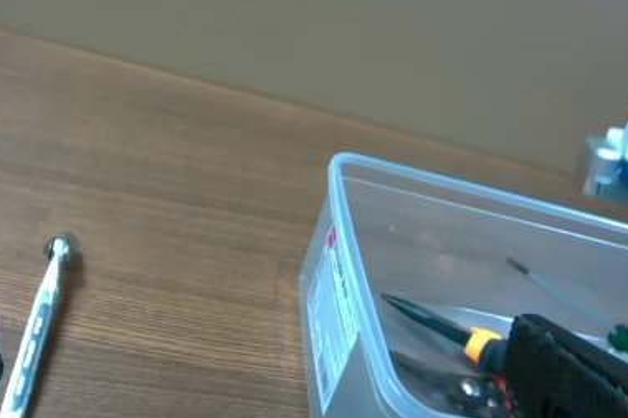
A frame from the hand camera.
gripper tip distance to the container at pixel (417, 233) ... 291 mm.
remaining TCP advance to the wrench at pixel (58, 248) ... 183 mm.
fingertip-to-wrench at pixel (58, 248) lateral offset ... Left by 114 mm.
